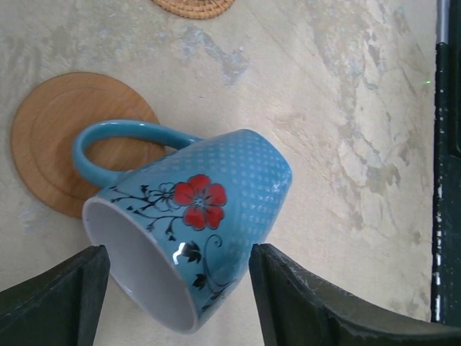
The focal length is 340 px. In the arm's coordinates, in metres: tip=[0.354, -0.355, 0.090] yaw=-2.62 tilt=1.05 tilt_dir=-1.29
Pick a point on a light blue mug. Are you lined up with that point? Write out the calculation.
Light blue mug: at (180, 213)
Going straight down, the gripper lands at: (180, 252)
Offset right in the image ≈ -0.003 m
Offset up in the image ≈ 0.017 m
Image right, in the arm's axes = (cos(yaw), sin(yaw)) = (cos(-2.62), sin(-2.62)) = (-0.867, -0.498)
Image up, in the arm's axes = (-sin(yaw), cos(yaw)) = (0.498, -0.867)
Move = offset right × image right + offset up × image up = -0.003 × (-0.867, -0.498) + 0.017 × (0.498, -0.867) = (0.011, -0.013) m
Goal = tip + move = (0.354, -0.355) + (0.011, -0.013) = (0.365, -0.368) m
Distance to move = √(0.011² + (-0.013)²) = 0.017 m
Lined up (within 0.02 m)? 0.017 < 0.02, so yes
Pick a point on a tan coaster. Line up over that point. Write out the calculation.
Tan coaster: at (82, 99)
Going straight down, the gripper lands at: (180, 252)
Offset right in the image ≈ -0.042 m
Offset up in the image ≈ 0.092 m
Image right, in the arm's axes = (cos(yaw), sin(yaw)) = (cos(-2.62), sin(-2.62)) = (-0.867, -0.498)
Image up, in the arm's axes = (-sin(yaw), cos(yaw)) = (0.498, -0.867)
Move = offset right × image right + offset up × image up = -0.042 × (-0.867, -0.498) + 0.092 × (0.498, -0.867) = (0.082, -0.059) m
Goal = tip + move = (0.354, -0.355) + (0.082, -0.059) = (0.436, -0.414) m
Distance to move = √(0.082² + (-0.059)²) = 0.101 m
Lined up before moving (within 0.02 m)? 0.101 ≥ 0.02, so no
